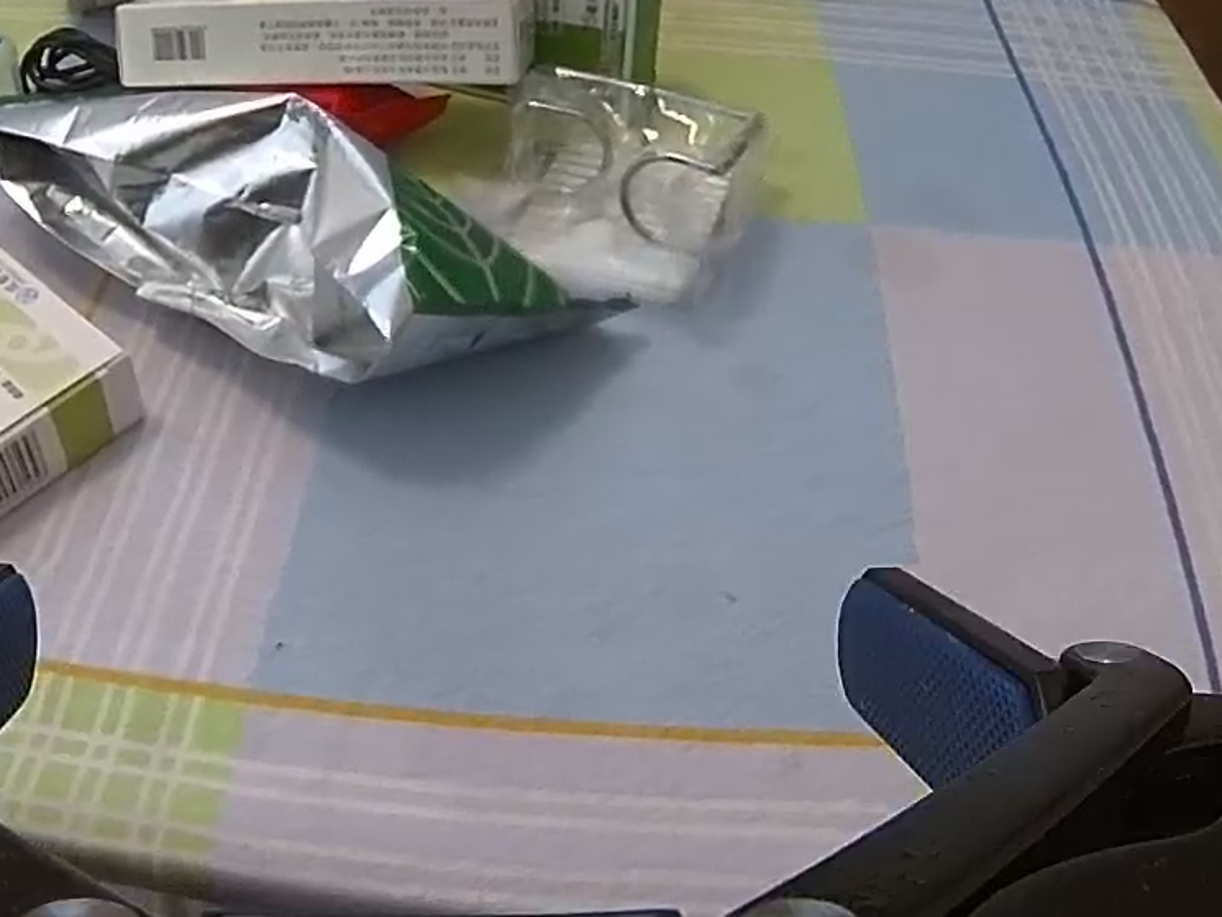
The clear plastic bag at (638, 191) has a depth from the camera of 33.7 cm.
